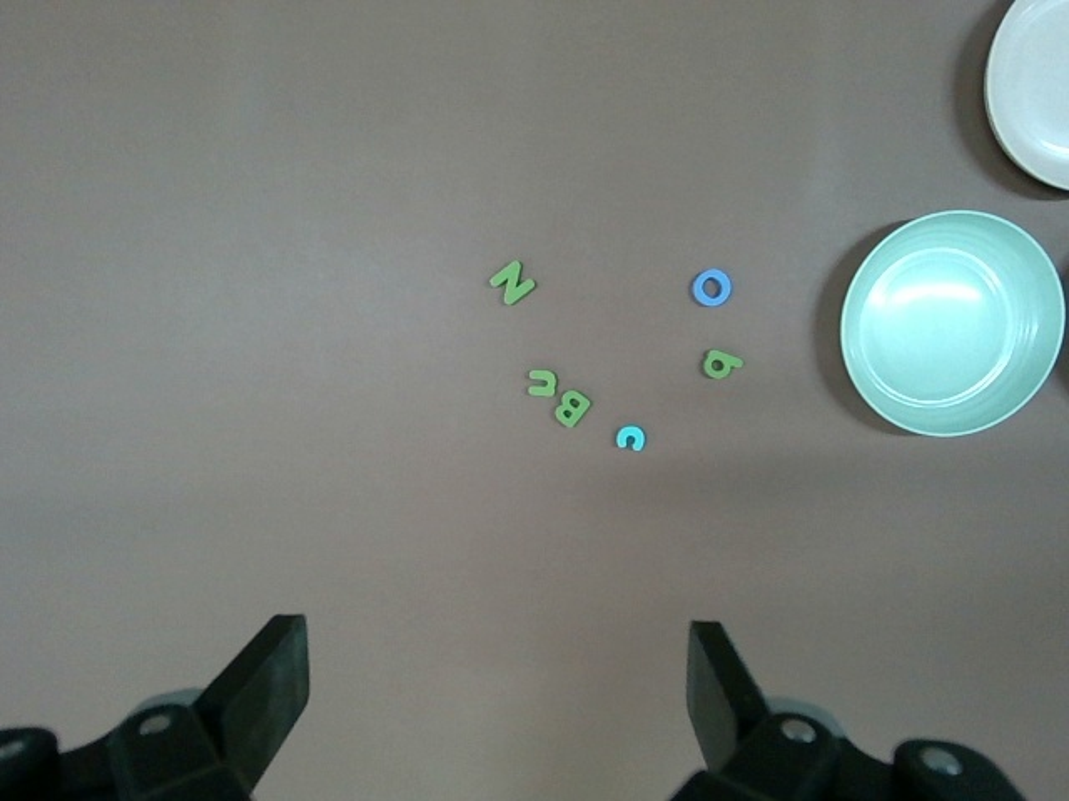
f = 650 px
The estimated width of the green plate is 19.8 cm.
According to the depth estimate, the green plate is 58.5 cm from the camera.
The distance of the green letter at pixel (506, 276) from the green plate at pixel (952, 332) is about 40.9 cm.
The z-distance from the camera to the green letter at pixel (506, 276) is 58.2 cm.
